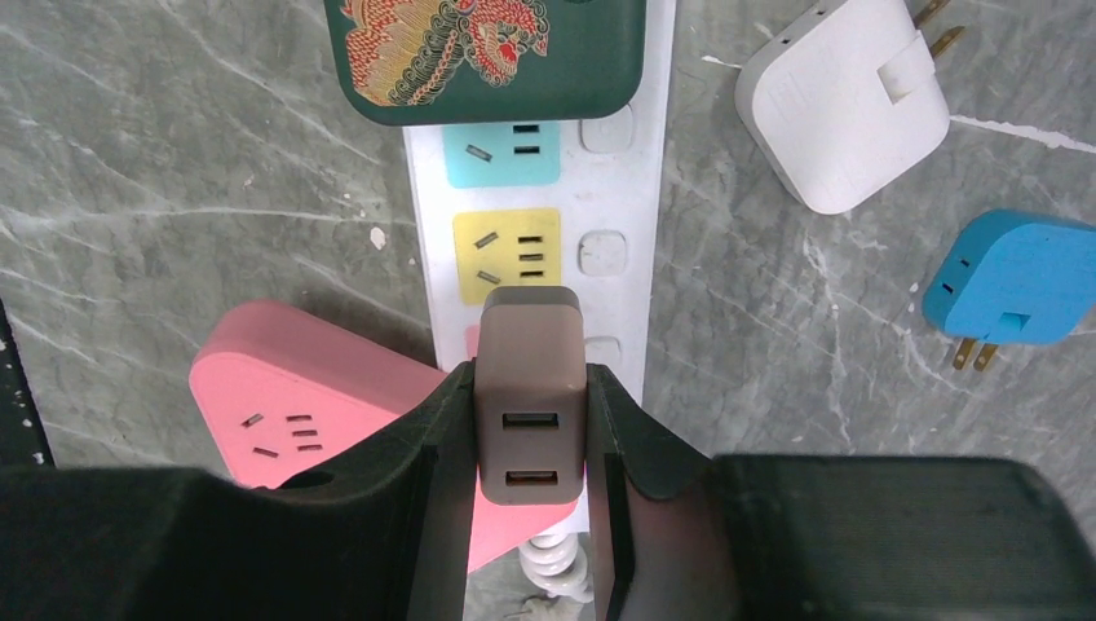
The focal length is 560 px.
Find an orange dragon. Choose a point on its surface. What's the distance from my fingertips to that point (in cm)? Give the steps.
Where the fingertips would meet: at (536, 378), depth ~ 14.9 cm
Orange dragon: at (412, 38), depth ~ 9.6 cm
Ahead = object depth - fingertip depth = 9.6 - 14.9 = -5.3 cm
Right of the fingertips ~ -1.9 cm
Down from the fingertips ~ -6.5 cm
Distance = sqrt(ahead**2 + right**2 + down**2) = sqrt((-5.3)**2 + (-1.9)**2 + (-6.5)**2) = 8.6 cm
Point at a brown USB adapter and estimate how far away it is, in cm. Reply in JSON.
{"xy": [530, 361], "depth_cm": 12.9}
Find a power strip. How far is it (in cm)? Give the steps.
Location: (602, 194)
Opposite edges: (411, 179), (658, 200)
Apparent size = sqrt((658 - 411)**2 + (200 - 179)**2) = 248 px
Physical size ~ 7.7 cm
Distance = focal length * physical size / apparent size = 560 * 7.7 / 248 = 17.4 cm
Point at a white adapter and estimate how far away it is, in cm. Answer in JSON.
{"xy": [839, 97], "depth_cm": 18.2}
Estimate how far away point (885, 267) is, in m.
0.24
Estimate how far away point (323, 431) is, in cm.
17.8
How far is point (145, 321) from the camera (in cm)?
21.7
